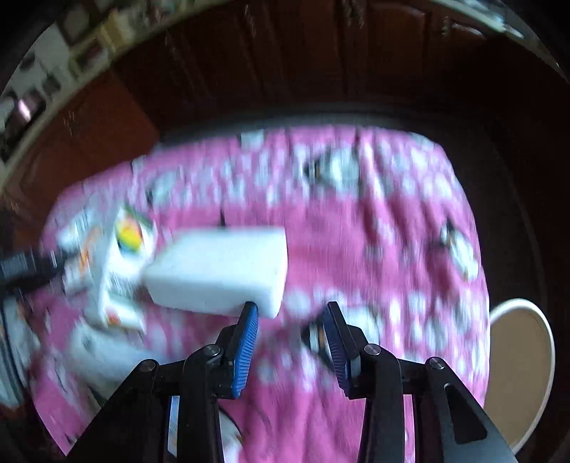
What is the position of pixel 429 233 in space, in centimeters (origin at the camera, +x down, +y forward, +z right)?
(-1.5, 13.5, 10.3)

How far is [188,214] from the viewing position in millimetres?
192

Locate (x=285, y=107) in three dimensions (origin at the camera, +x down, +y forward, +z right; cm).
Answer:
(-76.7, 97.6, -0.8)

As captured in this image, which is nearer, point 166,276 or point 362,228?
point 166,276

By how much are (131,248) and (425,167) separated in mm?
268

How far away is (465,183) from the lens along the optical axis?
0.710 meters

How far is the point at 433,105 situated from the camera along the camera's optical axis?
2.546 feet

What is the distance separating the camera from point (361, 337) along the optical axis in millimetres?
79

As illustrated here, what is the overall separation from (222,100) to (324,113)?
54.7 cm

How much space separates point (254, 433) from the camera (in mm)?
109

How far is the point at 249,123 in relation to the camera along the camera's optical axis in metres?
1.086

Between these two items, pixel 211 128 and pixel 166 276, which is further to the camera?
pixel 211 128

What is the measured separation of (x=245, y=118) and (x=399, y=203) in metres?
1.191

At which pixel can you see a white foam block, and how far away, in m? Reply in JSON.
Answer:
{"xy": [220, 270], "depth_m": 0.113}

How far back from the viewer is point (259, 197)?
0.181 metres

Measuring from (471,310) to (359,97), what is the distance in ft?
3.747

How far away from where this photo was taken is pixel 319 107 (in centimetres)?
95.6

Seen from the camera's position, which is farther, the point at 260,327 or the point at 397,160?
the point at 397,160
